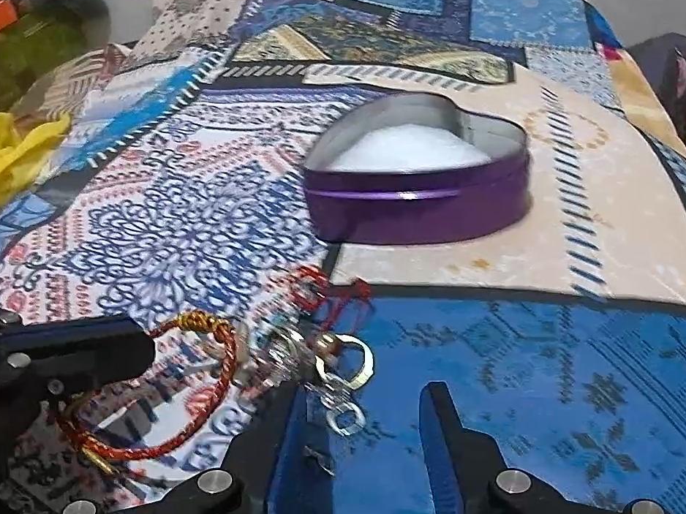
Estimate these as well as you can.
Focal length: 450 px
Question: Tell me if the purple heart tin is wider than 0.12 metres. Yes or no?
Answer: No

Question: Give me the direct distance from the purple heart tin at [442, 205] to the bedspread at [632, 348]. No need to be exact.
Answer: 0.09 metres

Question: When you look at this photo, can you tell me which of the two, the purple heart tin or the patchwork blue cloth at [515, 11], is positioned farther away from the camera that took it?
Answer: The patchwork blue cloth

